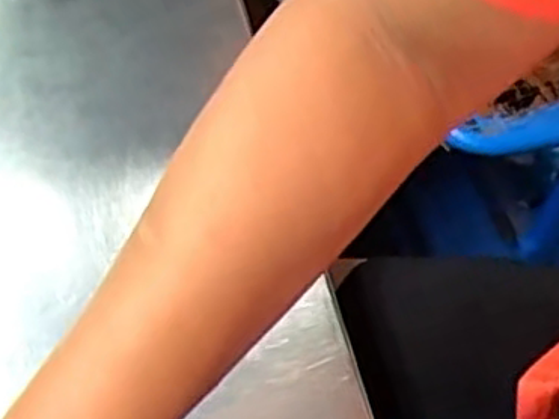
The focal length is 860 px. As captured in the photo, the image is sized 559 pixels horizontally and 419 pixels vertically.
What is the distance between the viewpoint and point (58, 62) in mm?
511

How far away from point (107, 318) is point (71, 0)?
35.1 centimetres

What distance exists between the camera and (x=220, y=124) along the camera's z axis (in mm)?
270

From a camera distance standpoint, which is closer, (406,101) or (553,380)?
(406,101)

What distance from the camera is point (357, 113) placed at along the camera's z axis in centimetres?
27.3

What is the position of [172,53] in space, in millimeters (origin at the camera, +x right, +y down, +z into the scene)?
(-65, -95, 517)

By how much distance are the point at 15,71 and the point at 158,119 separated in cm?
9.7

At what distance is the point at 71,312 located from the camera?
412 mm

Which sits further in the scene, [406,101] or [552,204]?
[552,204]

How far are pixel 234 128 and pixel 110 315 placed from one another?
6.9 centimetres

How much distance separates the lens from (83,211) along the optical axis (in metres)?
0.447

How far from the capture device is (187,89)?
1.629 ft

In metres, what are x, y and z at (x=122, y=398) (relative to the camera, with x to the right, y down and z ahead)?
(-0.044, 0.052, 0.240)

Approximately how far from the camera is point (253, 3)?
72.1 centimetres

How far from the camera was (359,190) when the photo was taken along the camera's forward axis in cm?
28.4

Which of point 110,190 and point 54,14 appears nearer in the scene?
point 110,190

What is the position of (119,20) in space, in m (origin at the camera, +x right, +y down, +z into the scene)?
(-0.101, -0.120, 0.534)

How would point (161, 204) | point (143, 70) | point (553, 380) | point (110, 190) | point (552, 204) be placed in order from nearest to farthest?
point (161, 204) < point (553, 380) < point (110, 190) < point (143, 70) < point (552, 204)

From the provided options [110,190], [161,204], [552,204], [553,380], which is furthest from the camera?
[552,204]

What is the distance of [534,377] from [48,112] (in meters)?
0.291

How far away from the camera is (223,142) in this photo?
10.46 inches

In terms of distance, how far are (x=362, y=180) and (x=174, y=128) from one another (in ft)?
0.726
